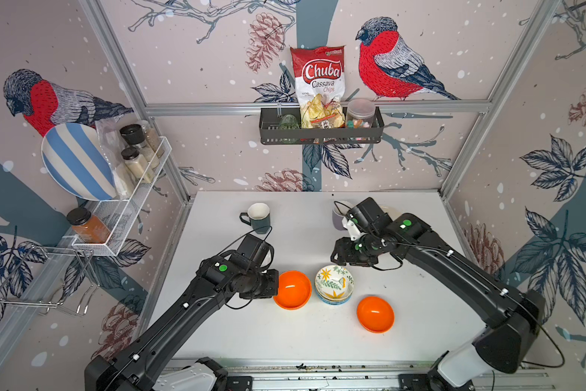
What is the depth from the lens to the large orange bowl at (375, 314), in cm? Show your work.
Real span ≈ 10.5 cm
Opposite edges: (375, 296), (375, 332)
Span in pixels = 332 - 296 = 36 px
Focal length ≈ 270 px
Depth = focal length × real span / span in pixels = 270 × 10.5 / 36 = 78.8 cm
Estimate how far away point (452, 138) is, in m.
1.099
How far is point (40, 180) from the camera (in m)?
0.611
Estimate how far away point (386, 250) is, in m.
0.547
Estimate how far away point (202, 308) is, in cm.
47.6
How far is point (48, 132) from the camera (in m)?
0.629
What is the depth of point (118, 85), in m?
0.848
